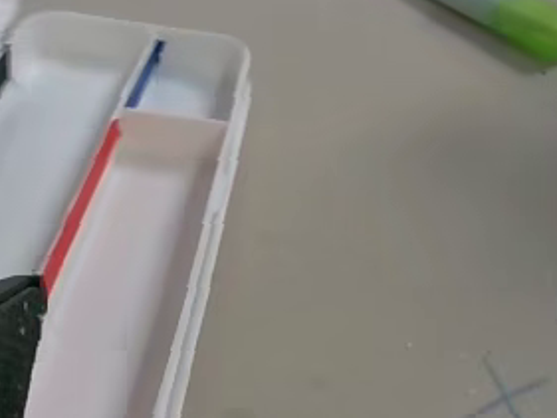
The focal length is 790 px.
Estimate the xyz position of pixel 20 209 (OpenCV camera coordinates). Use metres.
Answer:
(-0.081, 0.000, 0.245)

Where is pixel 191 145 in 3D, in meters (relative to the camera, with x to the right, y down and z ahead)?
(-0.031, -0.023, 0.283)

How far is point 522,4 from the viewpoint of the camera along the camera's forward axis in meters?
0.393

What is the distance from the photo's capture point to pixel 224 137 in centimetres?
27.4

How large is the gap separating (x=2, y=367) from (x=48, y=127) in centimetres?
20.8

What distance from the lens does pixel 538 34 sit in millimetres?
378

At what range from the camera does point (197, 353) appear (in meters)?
0.213

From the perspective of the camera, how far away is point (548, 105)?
1.131ft

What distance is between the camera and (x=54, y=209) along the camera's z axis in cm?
24.8

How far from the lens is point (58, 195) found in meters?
0.254

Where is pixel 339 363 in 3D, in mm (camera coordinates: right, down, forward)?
(17, 43, 217)

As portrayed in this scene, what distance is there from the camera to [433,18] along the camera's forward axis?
39.8 cm

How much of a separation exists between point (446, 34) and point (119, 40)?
15.8cm

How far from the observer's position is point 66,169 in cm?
26.5
